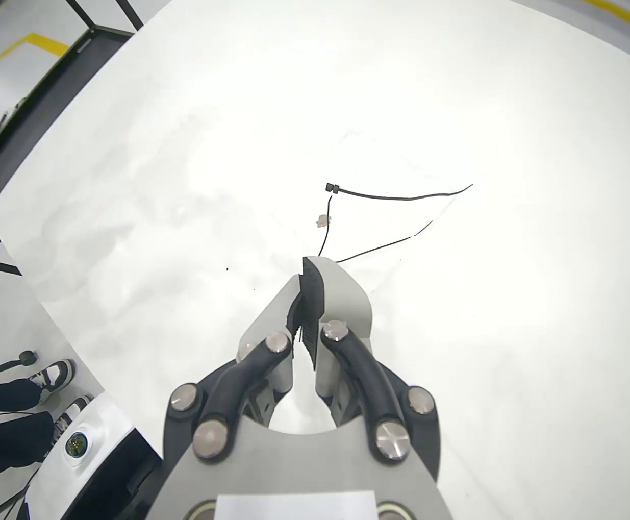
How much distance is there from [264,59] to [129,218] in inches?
9.44

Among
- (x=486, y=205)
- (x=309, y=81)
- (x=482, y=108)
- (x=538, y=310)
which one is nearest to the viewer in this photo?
(x=538, y=310)

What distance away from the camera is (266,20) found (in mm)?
302

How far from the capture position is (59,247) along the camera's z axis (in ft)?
0.838

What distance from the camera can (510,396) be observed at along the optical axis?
17.5cm

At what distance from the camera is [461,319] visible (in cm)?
19.2

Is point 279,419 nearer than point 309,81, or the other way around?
point 279,419

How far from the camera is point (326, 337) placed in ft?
0.274

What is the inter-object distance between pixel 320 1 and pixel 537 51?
0.902 feet

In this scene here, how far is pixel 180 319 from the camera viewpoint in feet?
0.719

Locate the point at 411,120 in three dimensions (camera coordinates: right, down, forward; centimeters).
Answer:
(9.6, -13.8, 23.9)

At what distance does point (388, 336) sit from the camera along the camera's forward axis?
0.195 m

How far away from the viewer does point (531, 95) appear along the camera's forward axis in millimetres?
231

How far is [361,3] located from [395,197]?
0.286 meters

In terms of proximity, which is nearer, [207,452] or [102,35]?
[207,452]

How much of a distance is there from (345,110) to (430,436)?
27.5cm

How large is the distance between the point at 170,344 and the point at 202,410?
17.8 centimetres

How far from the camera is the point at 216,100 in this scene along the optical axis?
0.276 metres

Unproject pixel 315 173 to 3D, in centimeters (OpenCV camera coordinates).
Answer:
(0.0, -8.3, 23.7)

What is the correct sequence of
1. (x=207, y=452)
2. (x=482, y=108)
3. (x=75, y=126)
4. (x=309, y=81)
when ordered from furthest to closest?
(x=75, y=126) > (x=309, y=81) > (x=482, y=108) > (x=207, y=452)

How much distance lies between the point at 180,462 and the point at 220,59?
1.274ft

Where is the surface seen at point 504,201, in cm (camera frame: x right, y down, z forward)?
(16.5, -5.0, 20.8)

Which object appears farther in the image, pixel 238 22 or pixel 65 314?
pixel 238 22
